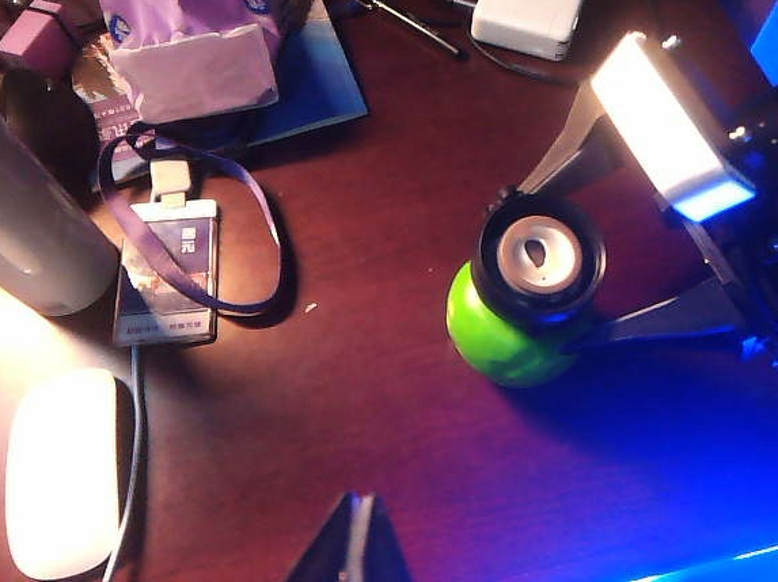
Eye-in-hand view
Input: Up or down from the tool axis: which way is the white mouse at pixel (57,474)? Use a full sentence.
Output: In the end effector's frame, pointing straight at the white mouse at pixel (57,474) requires the gripper to move down.
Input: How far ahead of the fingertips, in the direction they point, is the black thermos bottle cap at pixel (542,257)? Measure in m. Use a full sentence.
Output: To be level with the black thermos bottle cap at pixel (542,257), the gripper must still advance 0.197 m.
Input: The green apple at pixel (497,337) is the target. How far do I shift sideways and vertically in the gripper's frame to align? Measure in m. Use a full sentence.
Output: The sideways and vertical offset from the gripper's axis to the green apple at pixel (497,337) is 0.047 m right and 0.108 m down.
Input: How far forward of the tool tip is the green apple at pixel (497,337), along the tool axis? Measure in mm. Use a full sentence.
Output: Depth-wise, along the approach, the green apple at pixel (497,337) lies in front of the fingers by 190 mm.
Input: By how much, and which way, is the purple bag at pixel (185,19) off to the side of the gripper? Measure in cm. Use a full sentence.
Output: For the fingers to line up with the purple bag at pixel (185,19), the hand should shift 14.3 cm left.
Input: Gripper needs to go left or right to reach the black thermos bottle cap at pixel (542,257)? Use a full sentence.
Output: To grasp the black thermos bottle cap at pixel (542,257), the jaws have to slide right.
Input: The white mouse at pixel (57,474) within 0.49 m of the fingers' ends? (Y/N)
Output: Y
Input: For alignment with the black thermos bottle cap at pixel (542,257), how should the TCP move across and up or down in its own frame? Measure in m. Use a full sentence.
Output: In the end effector's frame, pointing the fingers straight at the black thermos bottle cap at pixel (542,257) calls for a shift of 0.066 m right and 0.065 m down.
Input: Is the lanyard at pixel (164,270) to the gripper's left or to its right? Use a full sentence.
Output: To center on the lanyard at pixel (164,270), the arm must translate left.
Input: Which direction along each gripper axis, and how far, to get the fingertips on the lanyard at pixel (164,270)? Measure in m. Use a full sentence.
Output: In the gripper frame, the offset from the fingertips to the lanyard at pixel (164,270) is 0.160 m left, 0.124 m down and 0.284 m forward.
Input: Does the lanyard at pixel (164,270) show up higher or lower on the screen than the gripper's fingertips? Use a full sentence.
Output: In the camera image, the lanyard at pixel (164,270) appears higher than the gripper's fingertips.
